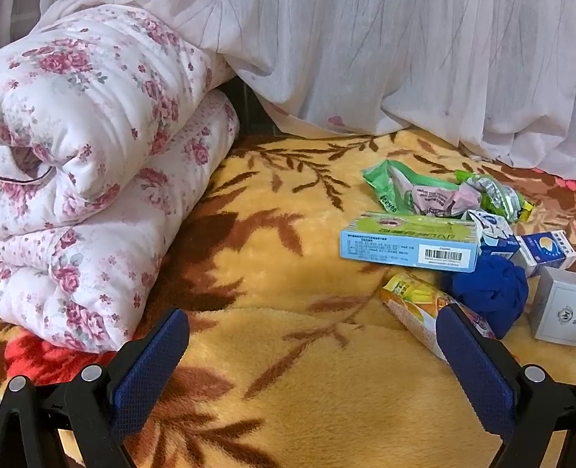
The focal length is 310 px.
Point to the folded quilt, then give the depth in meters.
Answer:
[61,170], 0.198 meters

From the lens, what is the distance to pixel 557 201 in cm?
42.7

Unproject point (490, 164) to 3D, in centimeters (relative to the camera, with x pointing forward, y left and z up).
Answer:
(53.5, -42.2, 14.5)

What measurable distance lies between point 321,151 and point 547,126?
49.6 centimetres

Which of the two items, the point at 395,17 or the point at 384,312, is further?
the point at 395,17

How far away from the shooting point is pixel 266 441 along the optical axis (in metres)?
0.178

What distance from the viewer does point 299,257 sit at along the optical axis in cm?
35.7

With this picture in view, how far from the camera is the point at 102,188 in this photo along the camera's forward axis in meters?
0.209

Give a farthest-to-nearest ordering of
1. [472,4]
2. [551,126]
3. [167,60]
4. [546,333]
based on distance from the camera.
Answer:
[551,126], [472,4], [167,60], [546,333]

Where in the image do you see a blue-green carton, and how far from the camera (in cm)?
[409,243], 27.5 cm

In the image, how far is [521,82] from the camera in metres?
0.423

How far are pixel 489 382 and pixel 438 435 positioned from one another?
0.151 metres

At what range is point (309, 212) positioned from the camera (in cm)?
40.3

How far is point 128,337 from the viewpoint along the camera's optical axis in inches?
9.46

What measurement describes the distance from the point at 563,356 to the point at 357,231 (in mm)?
255

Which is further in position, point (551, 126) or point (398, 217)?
point (551, 126)

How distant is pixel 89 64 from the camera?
0.667 feet

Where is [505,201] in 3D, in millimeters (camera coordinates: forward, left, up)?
(364, -312, 45)

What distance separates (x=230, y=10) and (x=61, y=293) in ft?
1.426
